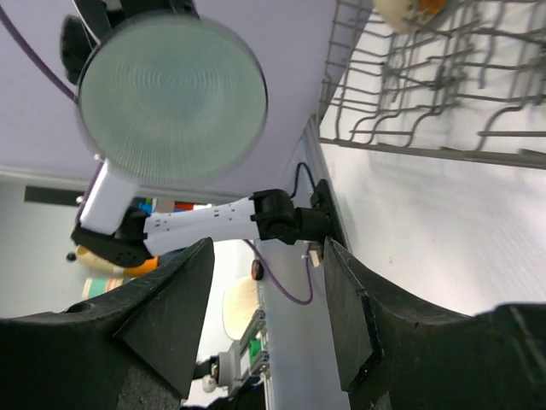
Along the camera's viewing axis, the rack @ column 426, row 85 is 420 millimeters out.
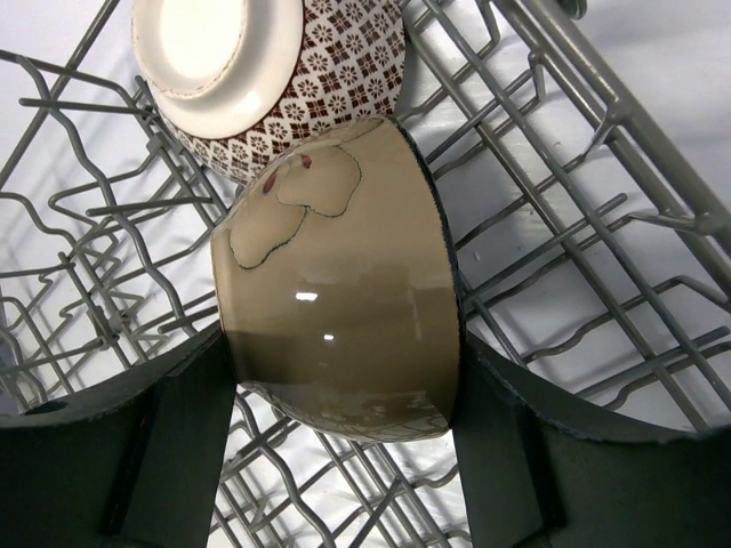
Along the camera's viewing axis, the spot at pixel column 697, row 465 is 39 millimeters out.
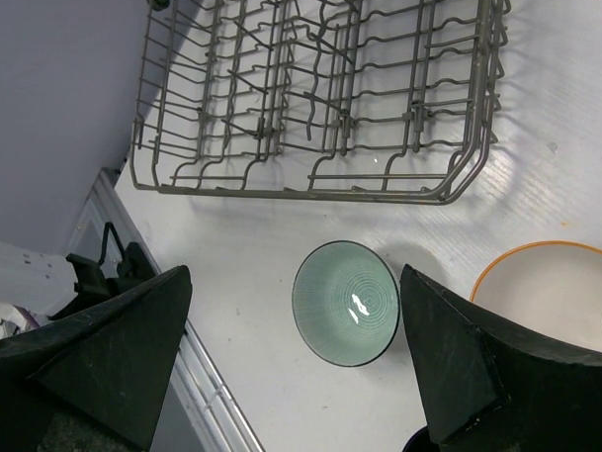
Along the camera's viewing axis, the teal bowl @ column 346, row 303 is 396 millimeters out.
